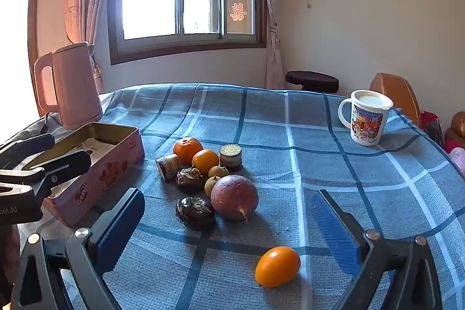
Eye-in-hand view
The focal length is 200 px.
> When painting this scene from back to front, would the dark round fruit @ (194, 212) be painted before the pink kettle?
no
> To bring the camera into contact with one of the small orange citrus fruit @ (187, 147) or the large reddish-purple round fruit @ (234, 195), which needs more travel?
the small orange citrus fruit
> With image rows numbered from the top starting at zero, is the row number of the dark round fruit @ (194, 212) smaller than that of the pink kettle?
no
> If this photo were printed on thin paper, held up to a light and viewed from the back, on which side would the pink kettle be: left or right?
right
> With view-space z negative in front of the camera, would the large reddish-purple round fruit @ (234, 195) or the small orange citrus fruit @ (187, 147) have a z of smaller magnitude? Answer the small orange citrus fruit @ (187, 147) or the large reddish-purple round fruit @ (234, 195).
the large reddish-purple round fruit
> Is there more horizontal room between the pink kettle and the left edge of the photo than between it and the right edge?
no
